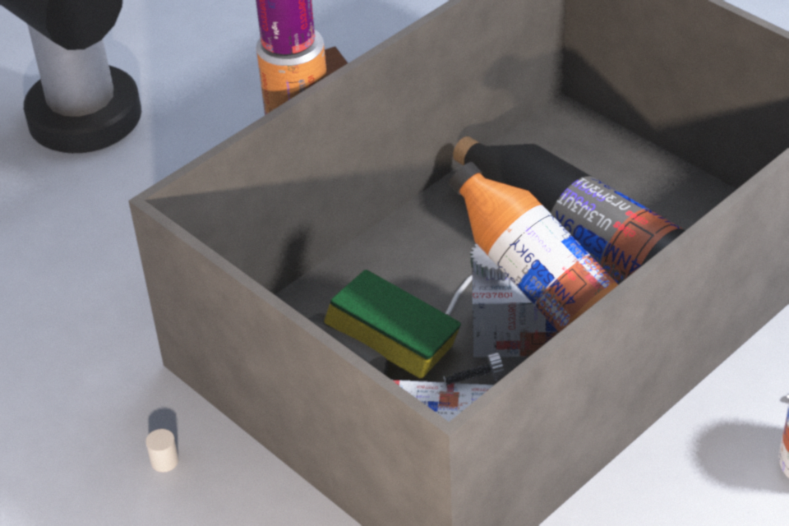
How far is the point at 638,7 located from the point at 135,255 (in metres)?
0.596

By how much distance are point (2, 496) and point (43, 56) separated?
0.535 metres

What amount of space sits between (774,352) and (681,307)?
189mm

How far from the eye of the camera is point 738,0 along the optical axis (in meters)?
2.004

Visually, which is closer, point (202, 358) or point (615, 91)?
point (202, 358)

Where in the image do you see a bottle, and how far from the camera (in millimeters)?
(532, 247), 1444 millimeters

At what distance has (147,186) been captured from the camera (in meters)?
1.799

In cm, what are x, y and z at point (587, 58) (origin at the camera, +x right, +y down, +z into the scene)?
(21.7, -23.0, 181.6)

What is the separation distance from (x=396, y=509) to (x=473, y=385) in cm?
15.5

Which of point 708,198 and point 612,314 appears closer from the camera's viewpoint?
point 612,314

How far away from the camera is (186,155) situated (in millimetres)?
1835

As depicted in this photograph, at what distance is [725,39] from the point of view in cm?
164.3

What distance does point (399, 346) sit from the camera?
5.043 feet

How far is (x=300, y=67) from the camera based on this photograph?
61.25 inches

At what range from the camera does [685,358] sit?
4.925 feet

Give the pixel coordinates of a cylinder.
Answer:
(162, 450)

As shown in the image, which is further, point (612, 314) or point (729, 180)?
point (729, 180)

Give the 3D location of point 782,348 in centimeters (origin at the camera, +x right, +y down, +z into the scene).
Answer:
(38.0, 8.4, 158.3)

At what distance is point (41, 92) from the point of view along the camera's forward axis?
6.147ft
